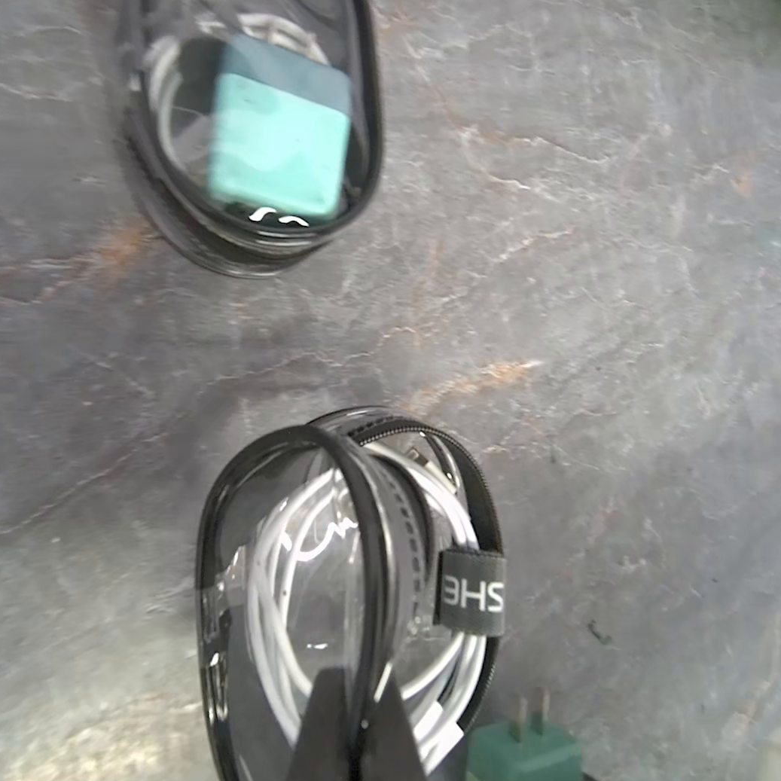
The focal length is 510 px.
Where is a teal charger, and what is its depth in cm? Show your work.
Location: (282, 97)
Opposite edges: (268, 207), (290, 51)
Span in pixels = sqrt((290 - 268)^2 + (207 - 51)^2) = 158 px
Physical span ≈ 4.7 cm
Distance = focal length * physical span / span in pixels = 510 * 4.7 / 158 = 15.2 cm
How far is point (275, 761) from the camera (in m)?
0.113
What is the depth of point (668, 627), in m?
0.282
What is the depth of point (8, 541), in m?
0.148
